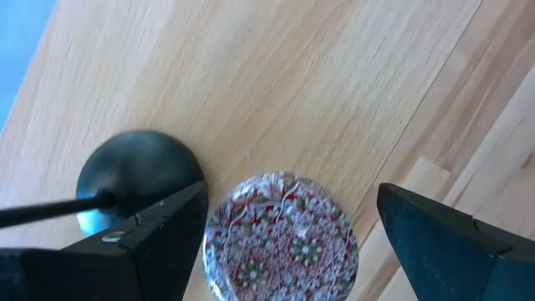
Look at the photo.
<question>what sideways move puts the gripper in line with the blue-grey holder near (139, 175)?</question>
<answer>3.0in to the left, roughly.</answer>
